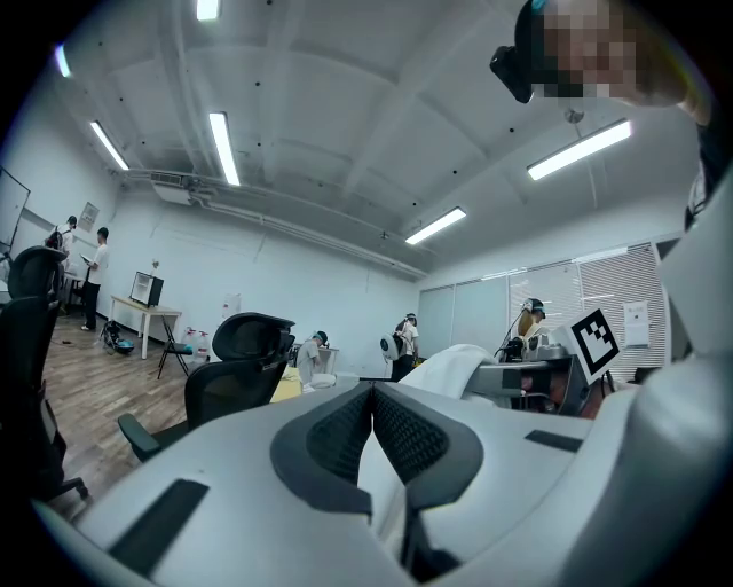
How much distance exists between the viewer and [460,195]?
2709 mm

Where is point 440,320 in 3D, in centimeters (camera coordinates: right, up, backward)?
(161.4, -57.1, -369.2)

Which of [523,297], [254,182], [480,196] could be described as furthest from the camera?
[254,182]

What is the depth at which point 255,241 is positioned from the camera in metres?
3.183

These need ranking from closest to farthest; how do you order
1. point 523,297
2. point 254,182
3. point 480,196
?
point 523,297 < point 480,196 < point 254,182

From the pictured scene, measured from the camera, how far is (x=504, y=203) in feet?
8.335

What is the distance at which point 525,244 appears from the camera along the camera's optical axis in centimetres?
233.7

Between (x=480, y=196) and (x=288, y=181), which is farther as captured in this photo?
(x=288, y=181)

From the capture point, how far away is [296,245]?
11.621 feet

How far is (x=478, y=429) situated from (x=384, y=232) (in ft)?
11.267

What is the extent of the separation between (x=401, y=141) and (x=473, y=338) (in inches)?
137.18

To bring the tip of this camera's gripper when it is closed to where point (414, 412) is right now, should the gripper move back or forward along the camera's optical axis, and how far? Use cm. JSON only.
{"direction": "back", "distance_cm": 4.1}

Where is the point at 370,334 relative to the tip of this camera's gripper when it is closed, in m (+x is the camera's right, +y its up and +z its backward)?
(0.045, -0.876, -3.924)

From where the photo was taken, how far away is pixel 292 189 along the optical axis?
10.660ft

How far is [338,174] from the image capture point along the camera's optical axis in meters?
2.838

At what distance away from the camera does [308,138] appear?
2091 millimetres

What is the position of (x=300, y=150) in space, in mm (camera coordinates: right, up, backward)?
(-1147, 2451, -2327)

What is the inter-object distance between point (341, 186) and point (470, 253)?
3.000m

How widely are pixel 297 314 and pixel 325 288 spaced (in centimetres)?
83.3

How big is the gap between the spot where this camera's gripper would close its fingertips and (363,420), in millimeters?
31

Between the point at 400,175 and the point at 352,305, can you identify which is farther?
the point at 352,305

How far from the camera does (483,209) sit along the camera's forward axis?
2843mm

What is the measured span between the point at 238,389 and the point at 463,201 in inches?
152.78

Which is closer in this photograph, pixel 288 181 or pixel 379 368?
pixel 288 181

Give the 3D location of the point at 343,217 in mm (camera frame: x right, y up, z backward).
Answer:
(-577, 1780, -3737)

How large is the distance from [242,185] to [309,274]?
6.916 ft

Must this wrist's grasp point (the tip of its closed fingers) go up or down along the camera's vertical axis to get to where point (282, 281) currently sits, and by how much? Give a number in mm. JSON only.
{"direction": "up", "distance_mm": 333}
